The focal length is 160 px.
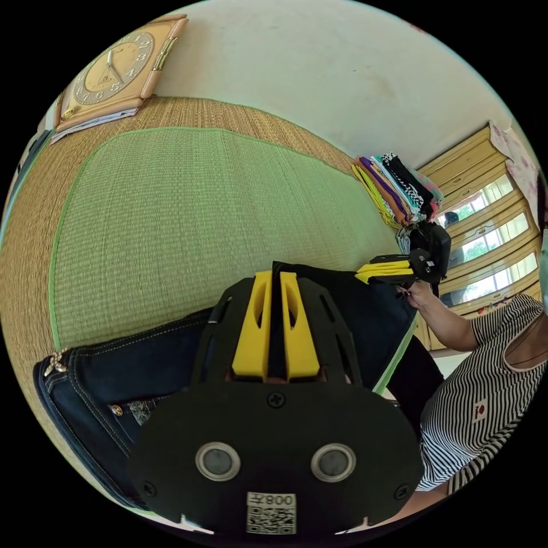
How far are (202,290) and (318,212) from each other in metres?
0.416

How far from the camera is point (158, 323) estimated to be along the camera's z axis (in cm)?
19.6

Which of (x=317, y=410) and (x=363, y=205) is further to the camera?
(x=363, y=205)

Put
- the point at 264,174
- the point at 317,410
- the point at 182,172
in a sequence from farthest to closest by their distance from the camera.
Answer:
the point at 264,174 → the point at 182,172 → the point at 317,410

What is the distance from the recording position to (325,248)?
438 millimetres

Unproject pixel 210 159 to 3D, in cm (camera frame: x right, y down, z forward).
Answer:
(-17.1, -30.9, 32.5)

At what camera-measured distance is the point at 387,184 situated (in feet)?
2.565

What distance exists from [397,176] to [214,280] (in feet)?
3.880

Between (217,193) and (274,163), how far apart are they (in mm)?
265

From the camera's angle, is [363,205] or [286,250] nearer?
[286,250]

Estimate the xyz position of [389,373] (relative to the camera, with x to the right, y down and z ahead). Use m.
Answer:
(0.414, 0.345, 0.437)

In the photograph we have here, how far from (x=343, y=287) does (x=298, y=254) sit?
148mm

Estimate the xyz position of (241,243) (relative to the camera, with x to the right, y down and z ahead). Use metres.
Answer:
(-0.070, -0.071, 0.310)

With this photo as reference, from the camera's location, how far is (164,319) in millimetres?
204

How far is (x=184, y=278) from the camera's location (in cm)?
23.8

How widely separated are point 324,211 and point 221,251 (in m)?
0.384

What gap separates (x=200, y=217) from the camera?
0.281 meters

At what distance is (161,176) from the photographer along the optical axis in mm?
253

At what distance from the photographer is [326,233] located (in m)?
0.466

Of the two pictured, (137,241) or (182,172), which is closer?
(137,241)

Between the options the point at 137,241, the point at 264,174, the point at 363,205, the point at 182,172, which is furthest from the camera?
the point at 363,205

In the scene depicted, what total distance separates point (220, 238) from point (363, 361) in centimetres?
47.1

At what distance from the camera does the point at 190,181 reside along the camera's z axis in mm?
288
